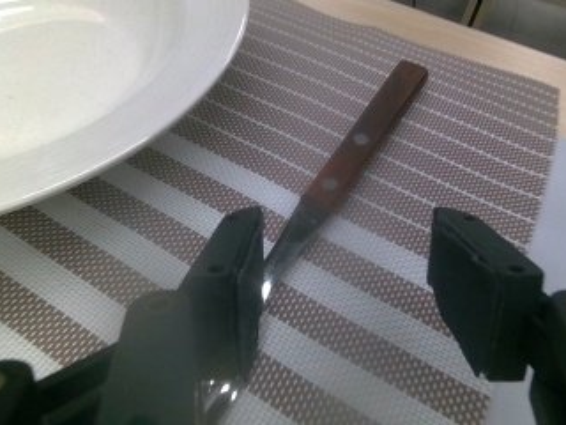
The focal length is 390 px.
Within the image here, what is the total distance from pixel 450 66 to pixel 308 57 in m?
0.080

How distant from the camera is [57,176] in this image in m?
0.112

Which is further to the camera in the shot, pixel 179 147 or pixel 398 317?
pixel 179 147

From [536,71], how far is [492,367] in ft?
0.700

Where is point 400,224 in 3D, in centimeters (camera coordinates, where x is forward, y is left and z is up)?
(14.3, -4.5, -0.4)

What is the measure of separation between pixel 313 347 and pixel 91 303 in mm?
73

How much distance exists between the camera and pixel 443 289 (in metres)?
0.088

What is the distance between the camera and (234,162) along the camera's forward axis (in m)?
0.161

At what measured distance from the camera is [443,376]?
0.371ft

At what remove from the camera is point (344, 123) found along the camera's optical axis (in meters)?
0.173

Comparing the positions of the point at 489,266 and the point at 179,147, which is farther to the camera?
the point at 179,147

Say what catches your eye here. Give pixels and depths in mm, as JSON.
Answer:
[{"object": "striped placemat", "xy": [434, 133], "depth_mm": 170}, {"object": "fork", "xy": [333, 183], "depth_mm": 146}]

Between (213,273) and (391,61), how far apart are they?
0.176m

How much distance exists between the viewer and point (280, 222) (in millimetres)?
144

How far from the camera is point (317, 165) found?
0.523 ft

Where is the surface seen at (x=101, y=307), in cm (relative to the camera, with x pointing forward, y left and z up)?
(12.8, 5.8, -3.0)

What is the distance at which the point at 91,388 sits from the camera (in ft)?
0.206

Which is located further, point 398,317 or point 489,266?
point 398,317
